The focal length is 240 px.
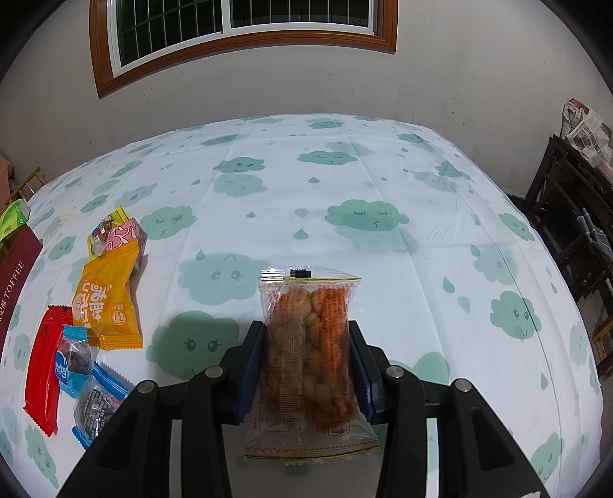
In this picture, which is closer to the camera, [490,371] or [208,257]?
[490,371]

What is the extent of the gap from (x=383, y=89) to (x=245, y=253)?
45.25 inches

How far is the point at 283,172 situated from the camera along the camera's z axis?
0.25 m

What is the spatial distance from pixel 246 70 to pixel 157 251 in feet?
3.47

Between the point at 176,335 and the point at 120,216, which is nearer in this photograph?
the point at 176,335

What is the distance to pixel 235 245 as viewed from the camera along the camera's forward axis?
174mm

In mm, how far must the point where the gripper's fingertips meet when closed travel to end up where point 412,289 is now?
79

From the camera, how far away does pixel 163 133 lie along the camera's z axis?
0.94m

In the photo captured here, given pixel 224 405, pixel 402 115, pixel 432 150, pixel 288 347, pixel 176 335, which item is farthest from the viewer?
pixel 402 115

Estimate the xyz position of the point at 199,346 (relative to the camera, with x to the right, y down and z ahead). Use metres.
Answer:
(-0.060, 0.048, 0.123)

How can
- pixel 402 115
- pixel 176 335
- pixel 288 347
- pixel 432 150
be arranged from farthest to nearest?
pixel 402 115 → pixel 432 150 → pixel 176 335 → pixel 288 347

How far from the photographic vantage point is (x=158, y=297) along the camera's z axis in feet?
0.47

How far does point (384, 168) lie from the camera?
25.8cm

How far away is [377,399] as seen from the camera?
0.07 metres

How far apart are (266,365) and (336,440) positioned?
1.78 inches

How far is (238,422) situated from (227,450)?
0.05 m

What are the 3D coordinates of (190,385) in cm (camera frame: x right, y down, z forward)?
(-3.7, 4.0, 6.5)

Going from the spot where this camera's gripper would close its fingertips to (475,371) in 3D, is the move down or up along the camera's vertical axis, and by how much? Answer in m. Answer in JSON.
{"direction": "down", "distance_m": 0.029}

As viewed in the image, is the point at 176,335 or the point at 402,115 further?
the point at 402,115

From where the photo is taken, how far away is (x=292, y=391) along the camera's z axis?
0.09m

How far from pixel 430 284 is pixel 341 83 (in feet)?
3.58

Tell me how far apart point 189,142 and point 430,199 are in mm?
387

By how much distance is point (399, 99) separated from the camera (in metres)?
0.87

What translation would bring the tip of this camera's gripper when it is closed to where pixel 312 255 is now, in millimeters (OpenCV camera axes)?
(7, -43, 37)

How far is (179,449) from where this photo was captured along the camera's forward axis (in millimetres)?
83

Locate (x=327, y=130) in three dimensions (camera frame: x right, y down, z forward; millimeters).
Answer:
(44, -228, 350)

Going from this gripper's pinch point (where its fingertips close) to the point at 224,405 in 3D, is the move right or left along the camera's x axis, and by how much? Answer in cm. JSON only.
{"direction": "left", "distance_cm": 2.6}
